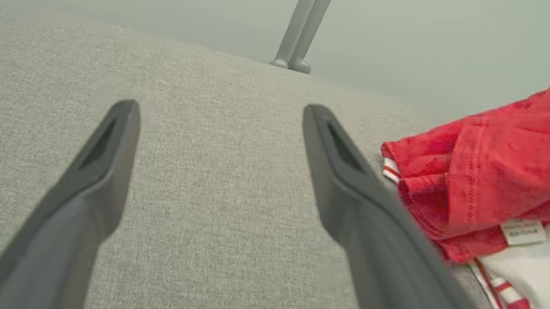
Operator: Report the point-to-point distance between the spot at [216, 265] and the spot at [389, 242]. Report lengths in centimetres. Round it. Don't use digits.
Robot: Seventeen centimetres.
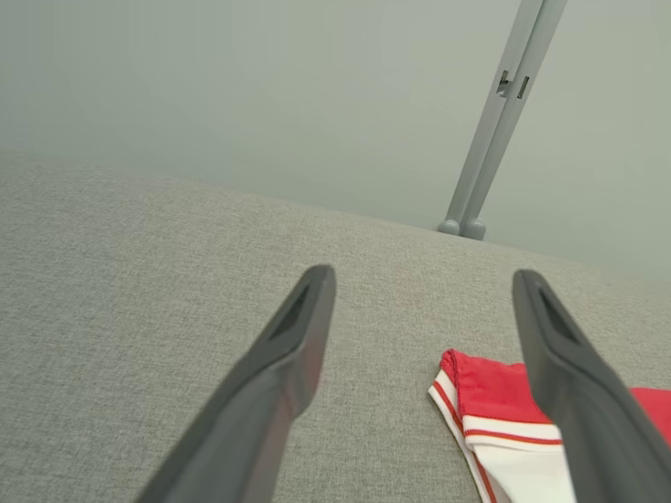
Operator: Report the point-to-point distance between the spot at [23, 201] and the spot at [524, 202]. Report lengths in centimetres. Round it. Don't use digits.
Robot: Sixty-eight centimetres.
